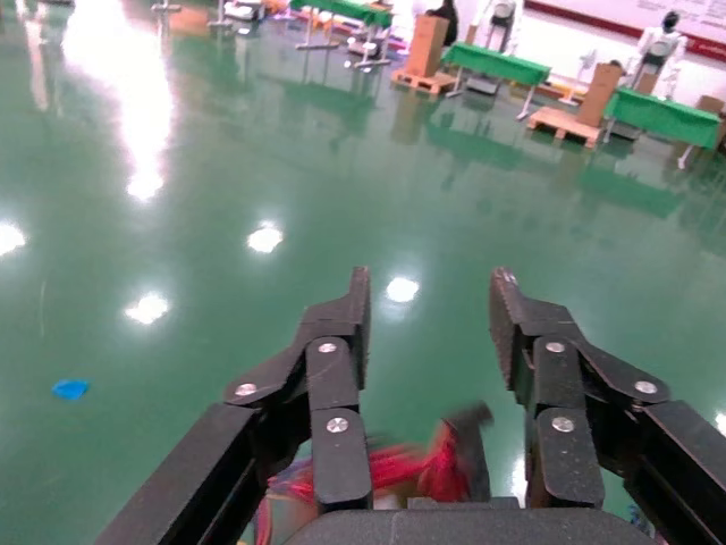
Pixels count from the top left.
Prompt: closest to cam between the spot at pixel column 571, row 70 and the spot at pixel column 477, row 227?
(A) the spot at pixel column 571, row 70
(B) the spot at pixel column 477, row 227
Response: (B)

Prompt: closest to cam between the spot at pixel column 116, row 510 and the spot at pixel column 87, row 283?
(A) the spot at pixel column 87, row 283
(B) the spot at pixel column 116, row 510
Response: (B)

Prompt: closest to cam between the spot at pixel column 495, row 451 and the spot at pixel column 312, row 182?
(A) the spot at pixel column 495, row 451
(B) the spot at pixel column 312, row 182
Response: (A)

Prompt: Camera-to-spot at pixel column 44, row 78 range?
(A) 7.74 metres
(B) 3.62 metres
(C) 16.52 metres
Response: (B)

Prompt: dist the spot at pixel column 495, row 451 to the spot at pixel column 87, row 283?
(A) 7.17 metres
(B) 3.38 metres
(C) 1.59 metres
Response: (C)

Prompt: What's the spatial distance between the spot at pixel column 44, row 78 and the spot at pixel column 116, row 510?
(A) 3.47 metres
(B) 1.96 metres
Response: (A)

